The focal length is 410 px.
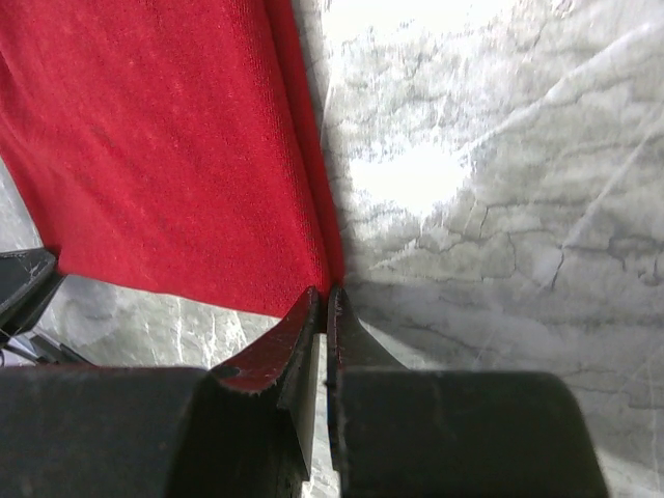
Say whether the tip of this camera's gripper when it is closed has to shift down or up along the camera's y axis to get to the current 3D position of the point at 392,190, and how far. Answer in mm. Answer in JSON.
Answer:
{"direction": "up", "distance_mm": 35}

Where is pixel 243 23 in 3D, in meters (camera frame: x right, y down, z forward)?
(-0.028, -0.064, 0.115)

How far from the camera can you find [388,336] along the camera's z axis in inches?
5.71

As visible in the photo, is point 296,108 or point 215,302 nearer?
point 296,108

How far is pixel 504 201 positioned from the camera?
102mm

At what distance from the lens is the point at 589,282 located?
9.7 centimetres

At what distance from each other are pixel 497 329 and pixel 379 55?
0.083 m

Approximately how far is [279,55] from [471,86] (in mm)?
58

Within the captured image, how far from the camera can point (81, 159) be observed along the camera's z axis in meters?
0.212

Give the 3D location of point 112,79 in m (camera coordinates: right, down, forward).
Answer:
(-0.095, -0.070, 0.168)

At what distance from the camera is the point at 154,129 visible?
163 millimetres

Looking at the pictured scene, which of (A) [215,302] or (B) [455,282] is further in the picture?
(A) [215,302]

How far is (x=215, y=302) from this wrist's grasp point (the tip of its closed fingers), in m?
0.068

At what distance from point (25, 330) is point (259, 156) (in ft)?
0.943

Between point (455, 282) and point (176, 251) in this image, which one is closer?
point (455, 282)

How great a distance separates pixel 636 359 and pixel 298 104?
113 mm

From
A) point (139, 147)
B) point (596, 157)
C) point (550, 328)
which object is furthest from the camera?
point (139, 147)

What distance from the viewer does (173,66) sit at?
0.463ft

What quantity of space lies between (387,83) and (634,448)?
11.7 cm

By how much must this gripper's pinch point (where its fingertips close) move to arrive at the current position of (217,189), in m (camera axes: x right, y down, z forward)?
(-0.041, -0.040, 0.004)

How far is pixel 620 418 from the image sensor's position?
0.348 feet

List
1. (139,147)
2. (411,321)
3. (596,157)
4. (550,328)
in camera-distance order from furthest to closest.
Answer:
(139,147) → (411,321) → (550,328) → (596,157)

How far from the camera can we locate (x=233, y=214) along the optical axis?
15.4cm

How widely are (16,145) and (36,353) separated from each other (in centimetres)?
36.6

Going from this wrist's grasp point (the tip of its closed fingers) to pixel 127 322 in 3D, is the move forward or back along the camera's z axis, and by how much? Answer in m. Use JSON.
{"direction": "forward", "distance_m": 0.151}

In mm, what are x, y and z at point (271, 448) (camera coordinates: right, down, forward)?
(-10, 29, 58)

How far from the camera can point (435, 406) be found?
32mm
